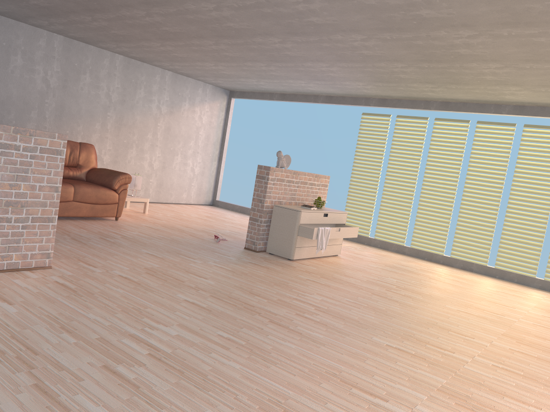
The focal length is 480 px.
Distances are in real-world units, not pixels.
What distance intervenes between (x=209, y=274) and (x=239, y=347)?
1.62m

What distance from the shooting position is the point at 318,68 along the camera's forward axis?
21.3ft

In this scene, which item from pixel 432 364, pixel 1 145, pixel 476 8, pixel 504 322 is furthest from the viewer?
pixel 504 322

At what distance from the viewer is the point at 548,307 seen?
538 cm

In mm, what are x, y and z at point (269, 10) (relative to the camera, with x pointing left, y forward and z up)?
(47, 4370, 1791)

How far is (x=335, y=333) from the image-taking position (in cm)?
331

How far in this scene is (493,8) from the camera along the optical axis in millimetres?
3483

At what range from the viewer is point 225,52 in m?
6.44

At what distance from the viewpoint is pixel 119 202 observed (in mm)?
6376

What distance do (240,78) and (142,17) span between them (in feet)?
9.97

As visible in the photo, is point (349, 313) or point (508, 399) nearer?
point (508, 399)

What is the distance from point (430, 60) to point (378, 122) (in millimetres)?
2907

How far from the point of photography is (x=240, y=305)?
360cm

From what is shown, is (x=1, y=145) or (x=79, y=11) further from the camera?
(x=79, y=11)

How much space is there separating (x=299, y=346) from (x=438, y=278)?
3665mm

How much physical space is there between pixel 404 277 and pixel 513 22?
310 cm

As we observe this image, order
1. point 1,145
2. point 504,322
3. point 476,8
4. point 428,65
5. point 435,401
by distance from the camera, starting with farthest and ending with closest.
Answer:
point 428,65, point 504,322, point 476,8, point 1,145, point 435,401

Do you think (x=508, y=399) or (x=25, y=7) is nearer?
(x=508, y=399)

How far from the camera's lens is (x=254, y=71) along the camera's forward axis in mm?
7437

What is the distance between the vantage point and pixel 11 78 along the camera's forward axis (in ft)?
21.8

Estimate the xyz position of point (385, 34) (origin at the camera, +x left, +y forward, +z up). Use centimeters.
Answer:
(-104, 449, 162)

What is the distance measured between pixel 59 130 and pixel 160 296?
493cm

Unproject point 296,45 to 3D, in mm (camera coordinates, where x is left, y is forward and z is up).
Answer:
(-242, 5435, 1836)
